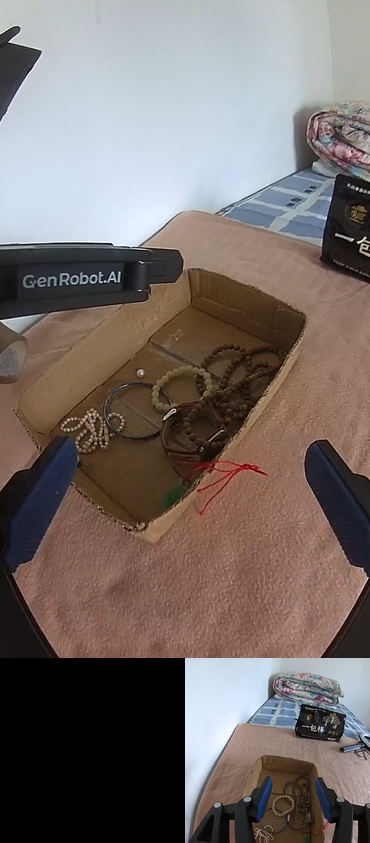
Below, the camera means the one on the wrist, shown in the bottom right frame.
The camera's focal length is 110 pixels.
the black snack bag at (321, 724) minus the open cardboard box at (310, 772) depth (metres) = 0.14
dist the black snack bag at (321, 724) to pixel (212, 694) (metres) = 0.47
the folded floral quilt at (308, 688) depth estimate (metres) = 0.88
